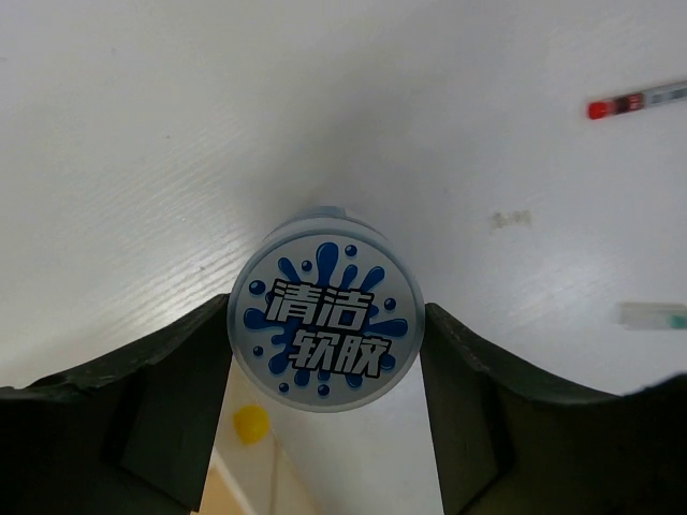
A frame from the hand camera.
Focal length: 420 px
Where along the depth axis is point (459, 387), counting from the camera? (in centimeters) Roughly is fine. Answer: Point (459, 387) sits about 10 cm away.
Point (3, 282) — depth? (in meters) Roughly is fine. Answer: It's about 0.23 m away.
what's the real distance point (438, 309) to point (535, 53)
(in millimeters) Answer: Roughly 177 mm in a straight line.
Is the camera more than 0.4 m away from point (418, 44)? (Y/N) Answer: N
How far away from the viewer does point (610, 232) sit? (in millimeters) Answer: 251 mm.
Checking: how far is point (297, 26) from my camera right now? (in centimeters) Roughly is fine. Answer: Maybe 22 cm.
